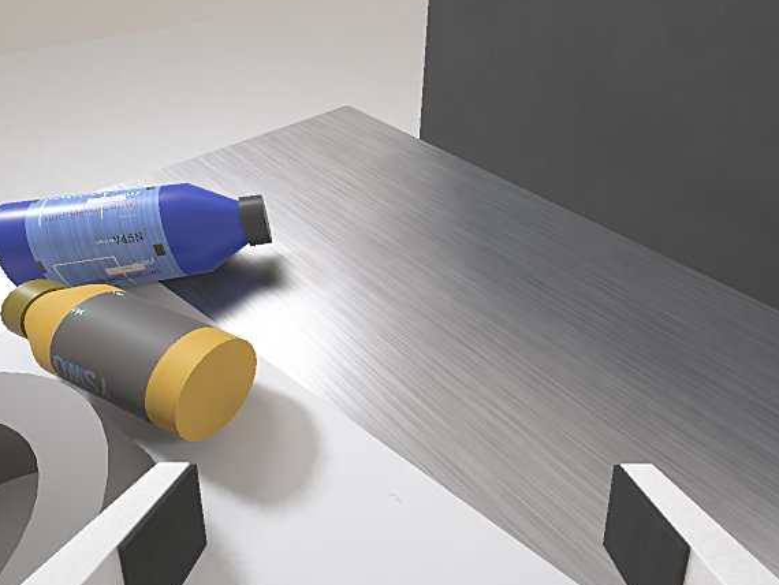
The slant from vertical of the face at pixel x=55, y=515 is 90°.
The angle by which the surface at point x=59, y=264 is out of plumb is 17°.
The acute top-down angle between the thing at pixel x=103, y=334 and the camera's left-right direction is 25°.
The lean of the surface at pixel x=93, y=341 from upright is 64°.
